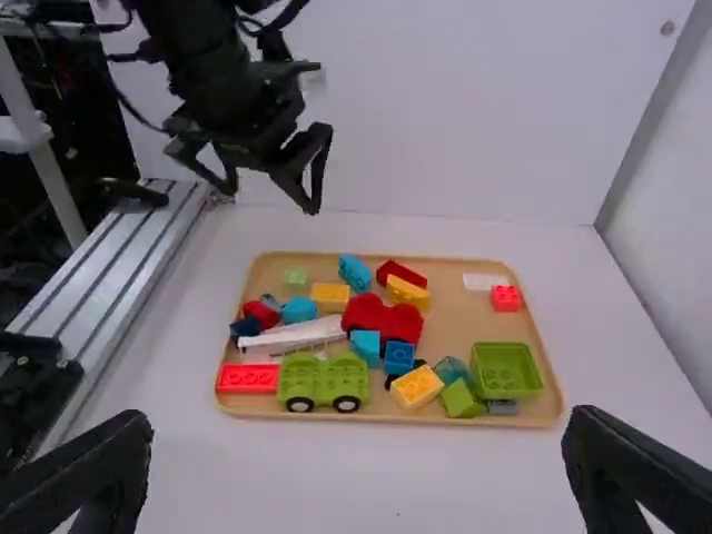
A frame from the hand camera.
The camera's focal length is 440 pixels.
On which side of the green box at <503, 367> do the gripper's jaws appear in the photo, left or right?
left
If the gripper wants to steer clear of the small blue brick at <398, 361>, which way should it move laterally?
left
